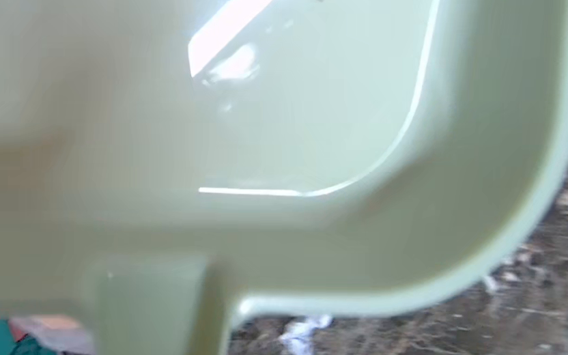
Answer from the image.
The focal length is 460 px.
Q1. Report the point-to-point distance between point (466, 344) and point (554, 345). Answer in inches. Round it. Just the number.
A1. 2

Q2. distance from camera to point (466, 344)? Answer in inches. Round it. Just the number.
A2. 16

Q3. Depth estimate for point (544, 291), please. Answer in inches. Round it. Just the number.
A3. 15

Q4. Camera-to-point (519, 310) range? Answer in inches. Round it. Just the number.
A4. 15

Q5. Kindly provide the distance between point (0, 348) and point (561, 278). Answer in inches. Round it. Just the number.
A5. 22

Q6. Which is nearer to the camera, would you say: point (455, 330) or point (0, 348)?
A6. point (455, 330)

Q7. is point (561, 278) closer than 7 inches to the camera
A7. no

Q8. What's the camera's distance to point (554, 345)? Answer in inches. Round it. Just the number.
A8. 15

